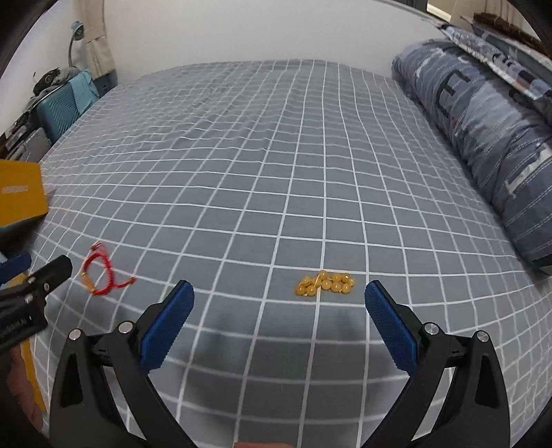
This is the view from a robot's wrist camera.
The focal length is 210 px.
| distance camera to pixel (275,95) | 20.7in |
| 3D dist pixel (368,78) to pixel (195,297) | 33.9in |
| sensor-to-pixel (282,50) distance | 25.8in |
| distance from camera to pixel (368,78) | 24.2in |
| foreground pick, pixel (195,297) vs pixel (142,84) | pixel (195,297) |
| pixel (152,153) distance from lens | 13.9in |
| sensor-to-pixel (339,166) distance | 13.2in |
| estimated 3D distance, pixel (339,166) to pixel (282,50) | 27.6in |
